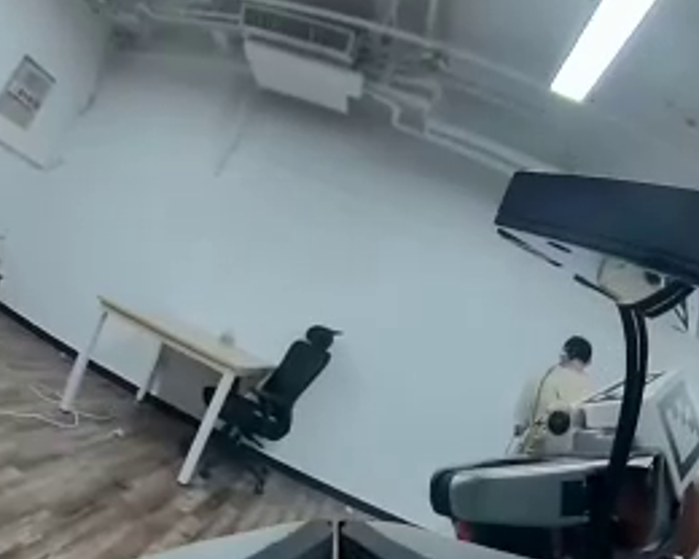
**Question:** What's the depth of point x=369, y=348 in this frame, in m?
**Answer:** 3.048 m

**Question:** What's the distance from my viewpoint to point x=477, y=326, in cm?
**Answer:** 307.2 cm

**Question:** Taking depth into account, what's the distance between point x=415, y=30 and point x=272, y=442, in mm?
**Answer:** 3301 mm

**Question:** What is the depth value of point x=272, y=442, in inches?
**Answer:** 113.8 in

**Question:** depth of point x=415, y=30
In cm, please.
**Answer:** 286.7 cm

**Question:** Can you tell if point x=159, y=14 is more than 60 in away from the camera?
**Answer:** yes

